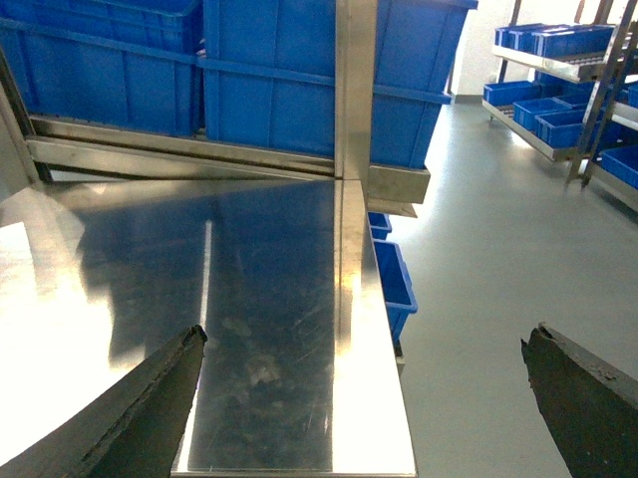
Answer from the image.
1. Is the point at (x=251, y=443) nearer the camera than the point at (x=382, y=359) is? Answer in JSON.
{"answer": true}
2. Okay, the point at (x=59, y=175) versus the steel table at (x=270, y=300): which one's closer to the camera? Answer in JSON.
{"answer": "steel table at (x=270, y=300)"}
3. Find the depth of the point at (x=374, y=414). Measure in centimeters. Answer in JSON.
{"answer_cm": 32}
